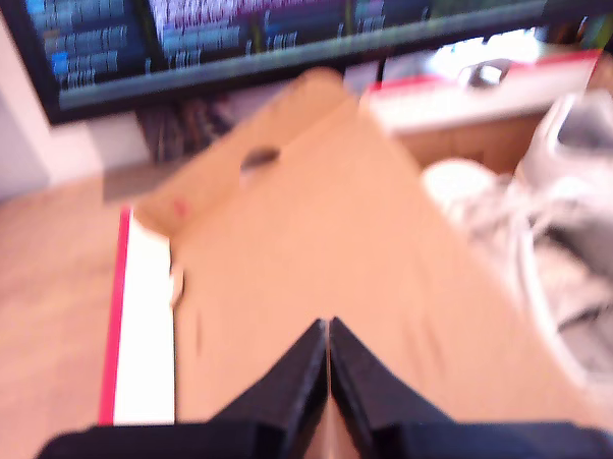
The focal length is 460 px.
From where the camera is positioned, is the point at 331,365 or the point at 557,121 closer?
the point at 331,365

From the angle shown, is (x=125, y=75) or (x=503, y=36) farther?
(x=503, y=36)

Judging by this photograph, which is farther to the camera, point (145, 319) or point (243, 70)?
point (243, 70)

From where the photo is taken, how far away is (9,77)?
16.13 inches

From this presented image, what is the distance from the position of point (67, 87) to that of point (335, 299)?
26.1 centimetres

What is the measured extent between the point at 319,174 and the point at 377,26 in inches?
6.66

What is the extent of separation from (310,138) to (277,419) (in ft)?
0.961

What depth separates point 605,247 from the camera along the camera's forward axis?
0.845ft

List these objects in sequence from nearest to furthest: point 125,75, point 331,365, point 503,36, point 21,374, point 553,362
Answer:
1. point 331,365
2. point 553,362
3. point 21,374
4. point 125,75
5. point 503,36

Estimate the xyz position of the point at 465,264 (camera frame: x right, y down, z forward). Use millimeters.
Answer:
(72, 16, 207)

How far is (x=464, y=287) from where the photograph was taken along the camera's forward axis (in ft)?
0.655

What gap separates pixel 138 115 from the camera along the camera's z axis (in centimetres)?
46.9

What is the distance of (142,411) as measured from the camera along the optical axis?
24.6 cm

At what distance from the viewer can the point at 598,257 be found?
0.868ft

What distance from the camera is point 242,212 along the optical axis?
348 millimetres

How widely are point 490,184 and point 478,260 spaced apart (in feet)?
0.616

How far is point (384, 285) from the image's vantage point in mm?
225

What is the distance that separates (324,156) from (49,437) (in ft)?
0.798

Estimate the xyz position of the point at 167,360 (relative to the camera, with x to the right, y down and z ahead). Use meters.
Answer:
(-0.086, 0.081, 0.287)

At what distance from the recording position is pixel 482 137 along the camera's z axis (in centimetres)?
41.4

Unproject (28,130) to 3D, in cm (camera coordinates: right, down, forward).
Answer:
(-26.1, -9.3, 44.1)

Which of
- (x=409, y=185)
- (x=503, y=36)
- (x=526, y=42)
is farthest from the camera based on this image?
(x=526, y=42)

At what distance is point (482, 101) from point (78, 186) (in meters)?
0.395
